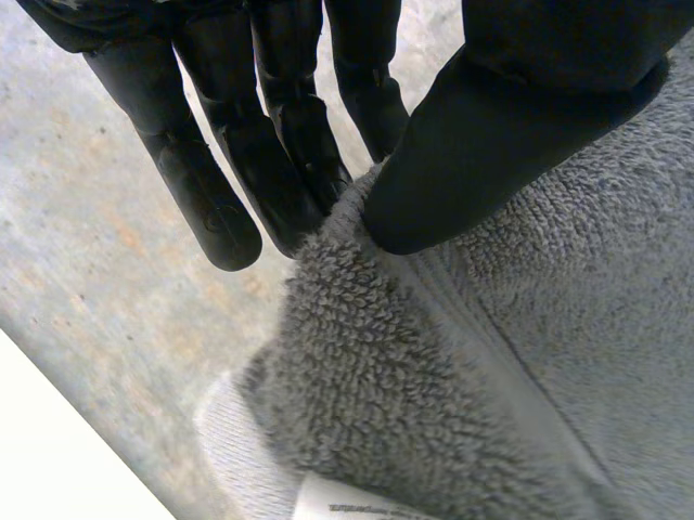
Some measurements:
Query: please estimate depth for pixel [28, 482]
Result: 56.8 centimetres
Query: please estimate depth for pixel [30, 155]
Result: 63.3 centimetres
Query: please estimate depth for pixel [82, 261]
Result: 64.2 centimetres
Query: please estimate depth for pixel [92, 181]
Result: 64.7 centimetres
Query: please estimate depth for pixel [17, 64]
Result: 63.3 centimetres
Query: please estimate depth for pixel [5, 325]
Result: 62.3 centimetres
